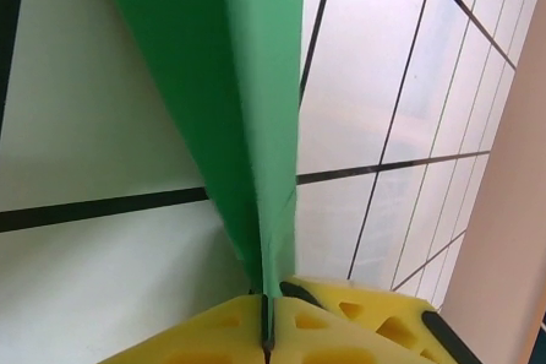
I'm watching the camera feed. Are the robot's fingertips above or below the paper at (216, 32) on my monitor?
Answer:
below
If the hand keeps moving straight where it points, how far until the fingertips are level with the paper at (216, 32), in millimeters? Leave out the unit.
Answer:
34
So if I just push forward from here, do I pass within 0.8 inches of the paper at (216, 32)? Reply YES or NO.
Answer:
NO
